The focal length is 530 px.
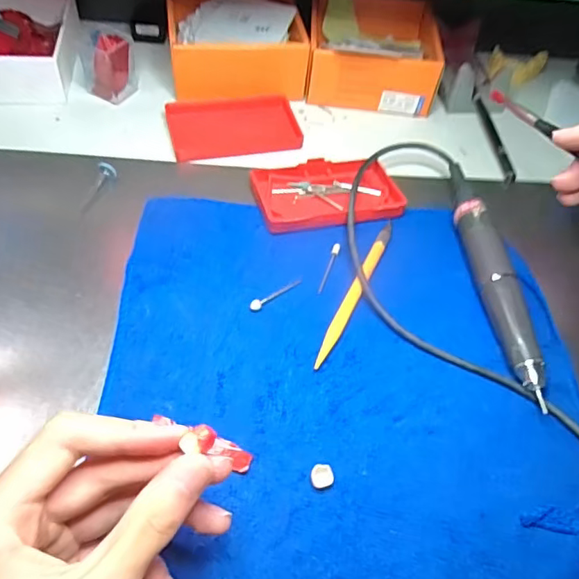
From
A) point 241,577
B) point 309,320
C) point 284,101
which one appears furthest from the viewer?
point 284,101

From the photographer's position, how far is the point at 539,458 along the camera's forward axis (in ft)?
0.98

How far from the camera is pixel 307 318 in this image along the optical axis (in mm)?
342

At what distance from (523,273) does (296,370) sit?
0.18 metres

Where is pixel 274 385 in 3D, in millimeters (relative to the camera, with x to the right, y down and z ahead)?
(-9, 57, 311)

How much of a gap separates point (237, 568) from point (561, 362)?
0.24 m

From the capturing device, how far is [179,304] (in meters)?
0.34

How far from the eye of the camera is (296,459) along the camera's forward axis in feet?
0.94

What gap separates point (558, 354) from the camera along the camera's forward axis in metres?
0.35

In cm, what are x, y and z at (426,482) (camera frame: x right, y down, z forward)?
(7.5, 10.5, 28.6)

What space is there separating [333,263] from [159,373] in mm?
141

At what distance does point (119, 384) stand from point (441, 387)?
7.49 inches

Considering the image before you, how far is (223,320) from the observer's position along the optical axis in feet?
1.10

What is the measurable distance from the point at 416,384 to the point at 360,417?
0.141 ft

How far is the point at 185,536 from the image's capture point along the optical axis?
0.851 ft

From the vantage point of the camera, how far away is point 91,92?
1.565ft

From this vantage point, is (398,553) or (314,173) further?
(314,173)

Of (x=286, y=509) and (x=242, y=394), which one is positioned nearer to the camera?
(x=286, y=509)

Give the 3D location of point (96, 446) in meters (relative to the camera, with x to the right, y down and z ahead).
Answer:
(-0.074, 0.060, 0.203)

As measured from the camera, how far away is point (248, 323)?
336 millimetres

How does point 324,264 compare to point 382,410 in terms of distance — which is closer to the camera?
point 382,410

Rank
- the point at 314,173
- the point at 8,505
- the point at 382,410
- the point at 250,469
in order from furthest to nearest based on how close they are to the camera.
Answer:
the point at 314,173 > the point at 382,410 > the point at 250,469 > the point at 8,505

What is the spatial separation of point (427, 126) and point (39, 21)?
37.9 cm
